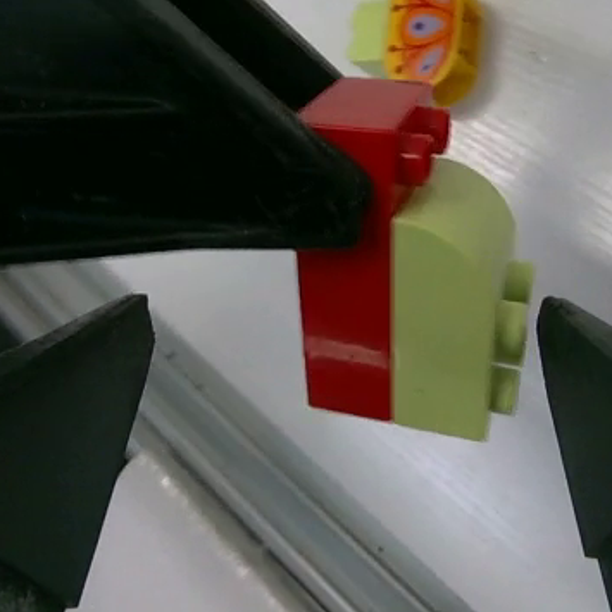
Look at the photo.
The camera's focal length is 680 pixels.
The left/right displacement of the pale yellow-green lego at (x=452, y=304) relative to the tool tip is 2.1 cm to the right.
Along the camera's viewing axis, the pale yellow-green lego at (x=452, y=304) is 12.3 cm out.
